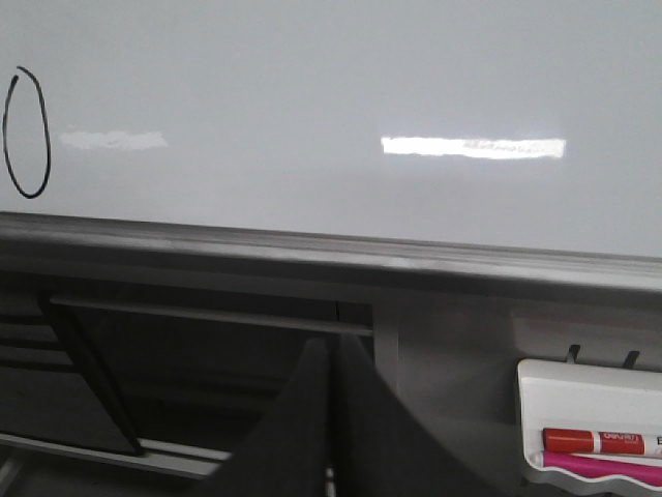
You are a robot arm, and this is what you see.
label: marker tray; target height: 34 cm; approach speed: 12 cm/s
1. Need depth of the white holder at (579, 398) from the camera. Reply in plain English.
37.8 centimeters from the camera.
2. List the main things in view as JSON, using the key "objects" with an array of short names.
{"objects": ["whiteboard", "white tray", "red marker", "pink marker", "metal frame", "dark gripper"]}
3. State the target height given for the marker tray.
34 cm
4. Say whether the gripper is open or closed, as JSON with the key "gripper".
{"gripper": "closed"}
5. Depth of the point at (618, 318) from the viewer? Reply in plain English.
It's roughly 32.9 centimeters from the lens.
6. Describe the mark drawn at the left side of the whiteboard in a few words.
A tall, narrow black loop
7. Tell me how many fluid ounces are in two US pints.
Two US pints equal 32 US fluid ounces.
